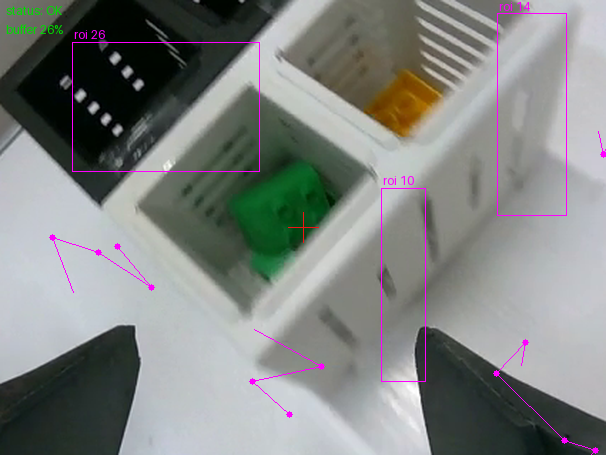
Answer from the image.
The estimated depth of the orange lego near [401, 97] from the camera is 32.5 cm.
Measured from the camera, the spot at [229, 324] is 21.1 cm away.
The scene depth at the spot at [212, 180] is 27.3 cm.
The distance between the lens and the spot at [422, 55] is 31.1 cm.
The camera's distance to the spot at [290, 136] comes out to 27.1 cm.
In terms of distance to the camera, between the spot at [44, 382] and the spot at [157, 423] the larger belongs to the spot at [157, 423].
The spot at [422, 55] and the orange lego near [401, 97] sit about 2.6 cm from each other.
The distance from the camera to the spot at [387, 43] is 30.2 cm.
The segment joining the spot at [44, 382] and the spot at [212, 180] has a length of 18.1 cm.
